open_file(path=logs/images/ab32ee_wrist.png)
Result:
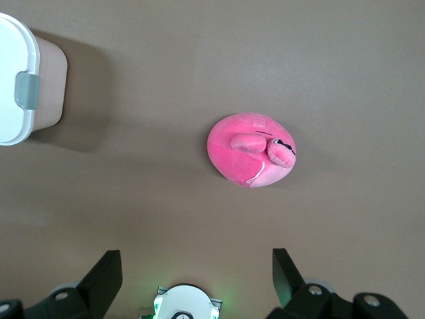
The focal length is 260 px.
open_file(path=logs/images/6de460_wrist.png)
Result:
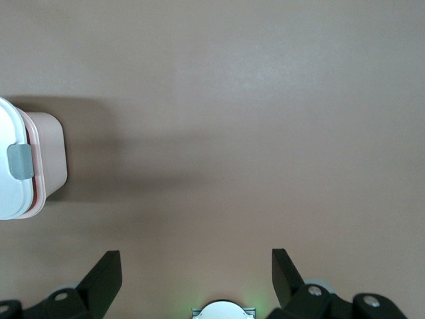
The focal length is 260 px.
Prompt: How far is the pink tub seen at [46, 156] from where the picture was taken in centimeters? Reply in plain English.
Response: Roughly 53.7cm.

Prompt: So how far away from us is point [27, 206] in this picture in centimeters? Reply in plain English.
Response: It's 51.0cm away.

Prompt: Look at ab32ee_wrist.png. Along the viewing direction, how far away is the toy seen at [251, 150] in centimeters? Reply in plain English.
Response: Estimated at 43.3cm.

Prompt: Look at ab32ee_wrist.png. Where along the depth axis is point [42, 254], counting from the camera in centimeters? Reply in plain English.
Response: Approximately 72.5cm.

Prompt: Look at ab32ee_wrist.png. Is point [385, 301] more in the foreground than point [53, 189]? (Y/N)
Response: Y.

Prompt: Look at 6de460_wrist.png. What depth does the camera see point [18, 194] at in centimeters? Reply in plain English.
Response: Depth: 50.4cm.

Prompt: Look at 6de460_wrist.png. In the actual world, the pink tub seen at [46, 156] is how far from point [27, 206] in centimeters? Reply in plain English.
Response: About 10.7cm apart.

